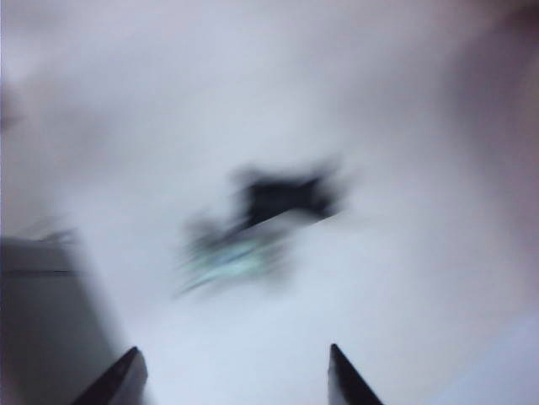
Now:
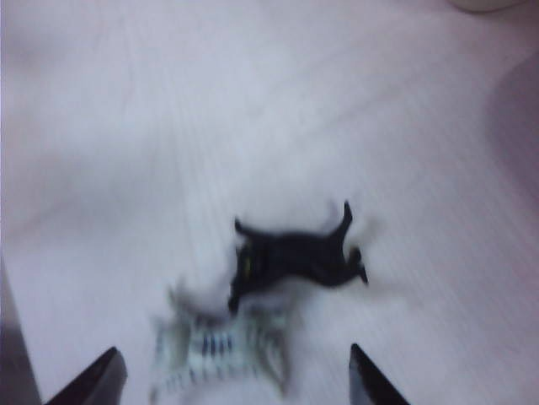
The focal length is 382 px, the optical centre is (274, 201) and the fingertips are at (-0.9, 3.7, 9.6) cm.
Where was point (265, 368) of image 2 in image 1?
[265, 274]
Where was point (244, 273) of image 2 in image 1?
[246, 208]
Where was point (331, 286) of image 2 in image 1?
[315, 218]
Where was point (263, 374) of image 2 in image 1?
[263, 278]
